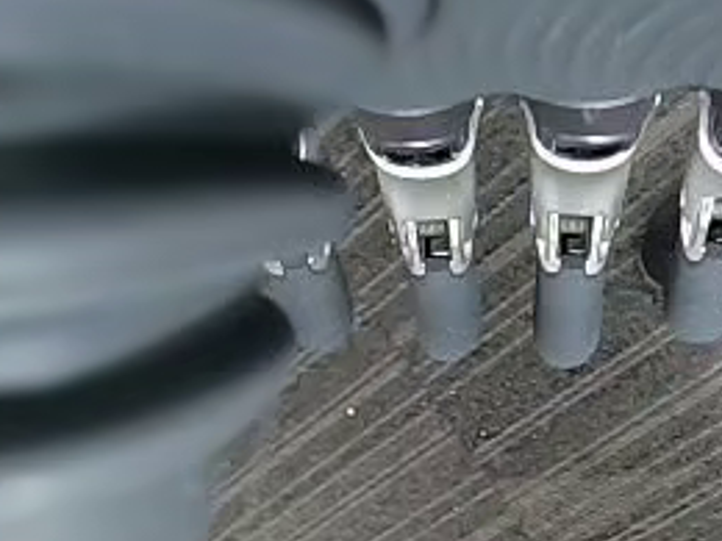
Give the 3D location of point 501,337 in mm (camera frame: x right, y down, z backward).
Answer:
(94, 44, -590)

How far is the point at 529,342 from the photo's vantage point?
583 millimetres

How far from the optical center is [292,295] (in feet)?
0.64

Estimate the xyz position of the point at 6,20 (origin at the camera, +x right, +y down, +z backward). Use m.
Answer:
(-0.016, -0.011, -0.048)

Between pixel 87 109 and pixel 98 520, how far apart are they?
0.03m

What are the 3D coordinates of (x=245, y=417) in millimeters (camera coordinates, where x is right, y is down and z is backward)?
(-9, 11, -69)

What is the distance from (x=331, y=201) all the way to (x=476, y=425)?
555 mm

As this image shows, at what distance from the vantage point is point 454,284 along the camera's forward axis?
0.18 metres

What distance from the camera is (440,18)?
2.91 inches

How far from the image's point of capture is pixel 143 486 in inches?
2.35

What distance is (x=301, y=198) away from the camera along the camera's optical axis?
0.07 m

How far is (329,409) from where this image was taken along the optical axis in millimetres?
655

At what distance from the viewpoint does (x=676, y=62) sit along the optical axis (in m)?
0.09

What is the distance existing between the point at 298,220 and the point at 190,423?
1.7 centimetres

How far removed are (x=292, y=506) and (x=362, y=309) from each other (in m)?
0.17

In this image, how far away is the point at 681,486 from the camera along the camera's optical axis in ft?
1.81

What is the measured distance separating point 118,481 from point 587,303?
5.91 inches
